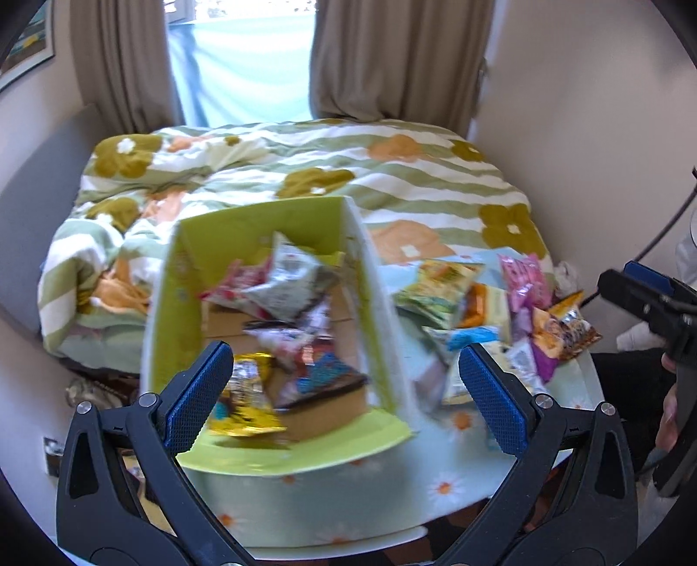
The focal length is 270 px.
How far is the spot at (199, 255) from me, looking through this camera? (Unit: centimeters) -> 36.2 centimeters
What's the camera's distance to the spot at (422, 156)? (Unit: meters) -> 1.010 meters
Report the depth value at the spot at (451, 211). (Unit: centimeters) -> 83.9 centimeters
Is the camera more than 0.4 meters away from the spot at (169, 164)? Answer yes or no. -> Yes
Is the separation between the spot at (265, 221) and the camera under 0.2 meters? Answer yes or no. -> No
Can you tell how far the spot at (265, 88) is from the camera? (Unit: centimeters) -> 114.4 centimeters
